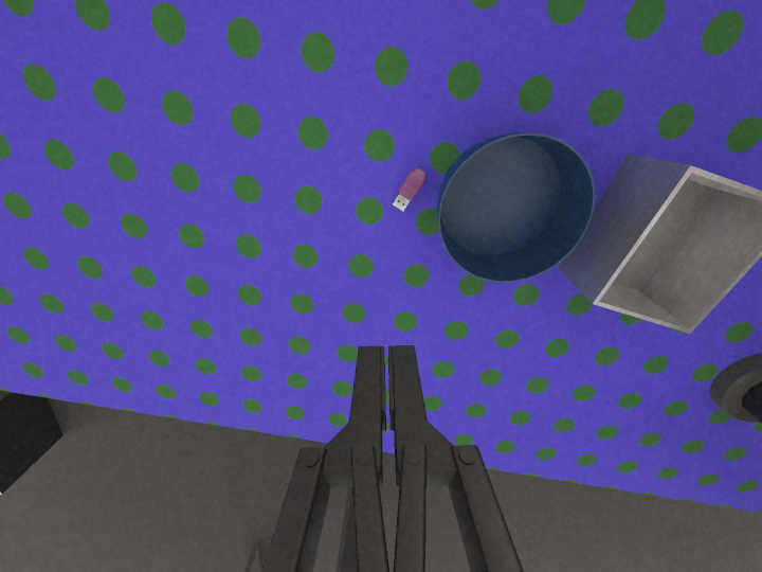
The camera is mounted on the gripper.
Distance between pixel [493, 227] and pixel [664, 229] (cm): 15
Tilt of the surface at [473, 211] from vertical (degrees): 90
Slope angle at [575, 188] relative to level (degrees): 85
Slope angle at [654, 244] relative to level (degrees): 0
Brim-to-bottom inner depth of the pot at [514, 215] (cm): 5
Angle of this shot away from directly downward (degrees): 28
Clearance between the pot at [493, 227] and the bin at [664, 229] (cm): 3
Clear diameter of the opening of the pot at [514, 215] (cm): 12
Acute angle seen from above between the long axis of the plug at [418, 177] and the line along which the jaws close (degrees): 58
